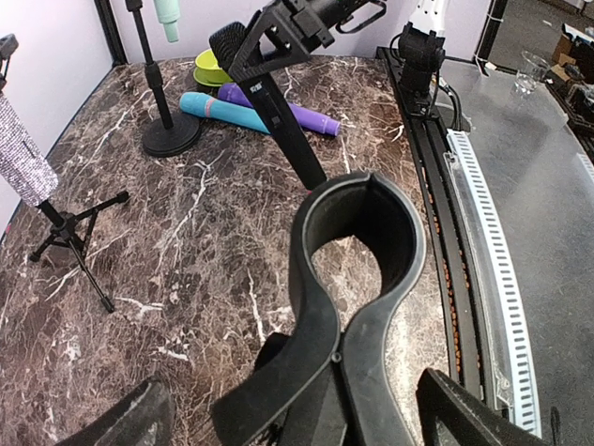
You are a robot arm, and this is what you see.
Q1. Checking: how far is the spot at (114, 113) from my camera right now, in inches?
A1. 22.9 inches

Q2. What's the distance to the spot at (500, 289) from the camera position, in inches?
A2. 14.5 inches

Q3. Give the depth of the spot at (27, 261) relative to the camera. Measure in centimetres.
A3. 38.2 centimetres

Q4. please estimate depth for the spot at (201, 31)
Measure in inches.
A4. 28.6 inches

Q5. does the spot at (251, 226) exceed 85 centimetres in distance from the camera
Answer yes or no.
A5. no

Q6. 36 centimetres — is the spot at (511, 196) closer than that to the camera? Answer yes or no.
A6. no

